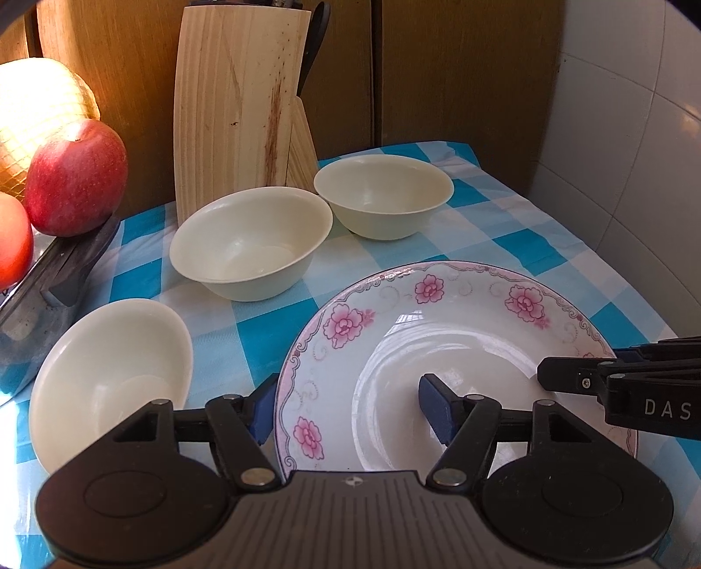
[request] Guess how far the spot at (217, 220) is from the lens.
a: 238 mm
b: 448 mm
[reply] a
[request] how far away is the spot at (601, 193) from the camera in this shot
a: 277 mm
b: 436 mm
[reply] b
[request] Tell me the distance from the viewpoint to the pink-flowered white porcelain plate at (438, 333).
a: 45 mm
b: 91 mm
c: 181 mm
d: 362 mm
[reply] c
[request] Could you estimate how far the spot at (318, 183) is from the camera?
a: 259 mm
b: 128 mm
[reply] a
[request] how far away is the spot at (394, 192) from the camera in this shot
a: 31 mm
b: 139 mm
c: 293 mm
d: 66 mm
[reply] c
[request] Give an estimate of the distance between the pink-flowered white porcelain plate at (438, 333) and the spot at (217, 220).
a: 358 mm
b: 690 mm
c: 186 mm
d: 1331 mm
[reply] c
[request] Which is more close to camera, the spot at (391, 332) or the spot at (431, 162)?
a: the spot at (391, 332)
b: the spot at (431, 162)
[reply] a
